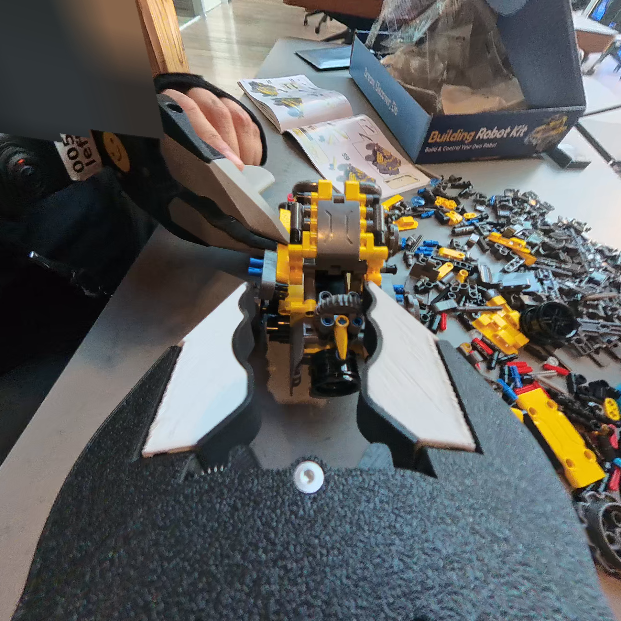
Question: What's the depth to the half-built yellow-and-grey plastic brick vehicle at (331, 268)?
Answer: That's 6.0 in.

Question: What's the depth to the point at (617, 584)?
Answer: That's 5.5 in.

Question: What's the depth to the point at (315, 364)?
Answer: That's 5.9 in.

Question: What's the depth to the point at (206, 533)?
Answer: That's 1.7 in.

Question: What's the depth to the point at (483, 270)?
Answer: That's 9.5 in.

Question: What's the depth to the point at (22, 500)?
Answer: That's 5.5 in.

